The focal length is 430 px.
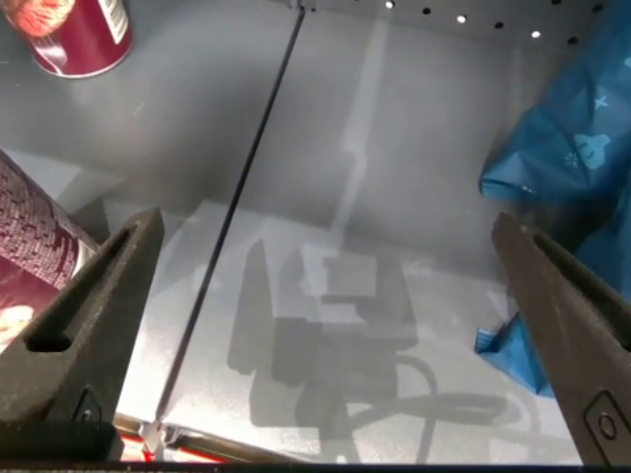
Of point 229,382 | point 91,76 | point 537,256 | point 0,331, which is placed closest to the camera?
point 537,256

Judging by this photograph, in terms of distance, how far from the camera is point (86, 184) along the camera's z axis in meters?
0.279

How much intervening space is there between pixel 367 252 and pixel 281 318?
0.218 ft

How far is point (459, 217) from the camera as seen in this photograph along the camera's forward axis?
0.921 ft

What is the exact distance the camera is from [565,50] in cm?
31.5

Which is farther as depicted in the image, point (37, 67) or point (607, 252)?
point (37, 67)

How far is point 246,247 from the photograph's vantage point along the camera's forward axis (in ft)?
0.873

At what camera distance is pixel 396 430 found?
220 mm

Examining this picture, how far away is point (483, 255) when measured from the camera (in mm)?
268

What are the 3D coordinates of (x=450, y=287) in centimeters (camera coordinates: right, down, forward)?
(8.0, 3.0, 25.9)

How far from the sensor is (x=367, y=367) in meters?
0.235

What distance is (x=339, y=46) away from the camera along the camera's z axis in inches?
13.37

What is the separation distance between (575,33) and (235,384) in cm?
31.8

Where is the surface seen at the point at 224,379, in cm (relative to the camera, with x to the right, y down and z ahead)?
(-4.9, 7.7, 23.0)

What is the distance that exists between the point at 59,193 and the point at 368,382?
0.746 ft

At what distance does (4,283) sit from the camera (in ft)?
0.515

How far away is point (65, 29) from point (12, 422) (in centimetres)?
29.0

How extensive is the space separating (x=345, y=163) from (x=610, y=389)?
0.767 feet

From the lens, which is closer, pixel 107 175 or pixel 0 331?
pixel 0 331

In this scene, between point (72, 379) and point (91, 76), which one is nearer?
point (72, 379)

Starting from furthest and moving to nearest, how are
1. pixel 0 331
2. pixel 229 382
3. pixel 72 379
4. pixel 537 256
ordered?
1. pixel 229 382
2. pixel 0 331
3. pixel 537 256
4. pixel 72 379

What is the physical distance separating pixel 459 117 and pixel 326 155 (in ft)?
0.331

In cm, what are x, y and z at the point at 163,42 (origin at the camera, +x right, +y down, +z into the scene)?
(-11.9, -15.2, 33.1)
